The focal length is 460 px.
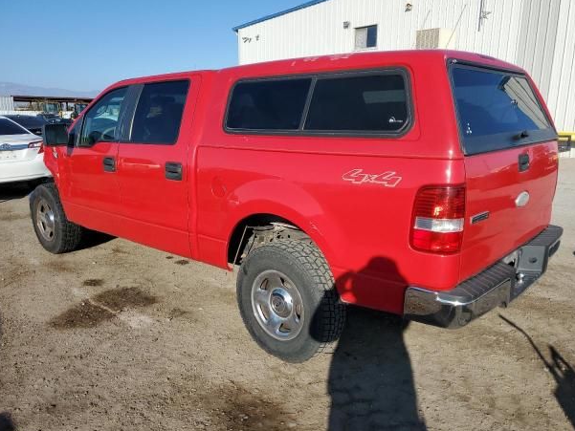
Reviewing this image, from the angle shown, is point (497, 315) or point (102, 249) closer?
point (497, 315)

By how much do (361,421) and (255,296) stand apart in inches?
43.6

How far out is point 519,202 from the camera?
2.86 meters

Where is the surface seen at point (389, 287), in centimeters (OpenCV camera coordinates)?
(58, 40, 259)

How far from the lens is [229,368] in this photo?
122 inches

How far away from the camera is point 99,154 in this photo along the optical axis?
4.32 metres

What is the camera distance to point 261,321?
10.7 ft

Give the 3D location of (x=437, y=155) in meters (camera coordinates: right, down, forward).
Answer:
(0.76, -0.30, 2.31)

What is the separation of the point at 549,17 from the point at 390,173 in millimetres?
11876

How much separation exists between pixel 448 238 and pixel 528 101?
5.69 ft

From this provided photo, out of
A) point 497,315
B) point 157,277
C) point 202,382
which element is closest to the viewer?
point 202,382

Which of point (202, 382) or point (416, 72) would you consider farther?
point (202, 382)

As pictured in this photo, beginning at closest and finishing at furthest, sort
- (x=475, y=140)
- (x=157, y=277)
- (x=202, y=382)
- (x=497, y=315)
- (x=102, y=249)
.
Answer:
(x=475, y=140) < (x=202, y=382) < (x=497, y=315) < (x=157, y=277) < (x=102, y=249)

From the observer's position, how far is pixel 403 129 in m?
2.47

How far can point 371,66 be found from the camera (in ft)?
8.79

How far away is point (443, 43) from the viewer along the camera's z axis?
12747mm

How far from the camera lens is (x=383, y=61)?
2.64 m

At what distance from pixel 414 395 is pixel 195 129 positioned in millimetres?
2405

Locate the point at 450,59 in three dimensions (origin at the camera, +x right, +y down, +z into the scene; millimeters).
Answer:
(902, -865, 2536)

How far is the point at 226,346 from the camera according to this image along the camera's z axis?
338cm

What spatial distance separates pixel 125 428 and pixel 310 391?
1078mm

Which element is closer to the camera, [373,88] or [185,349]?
[373,88]

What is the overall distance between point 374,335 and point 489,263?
3.69 ft
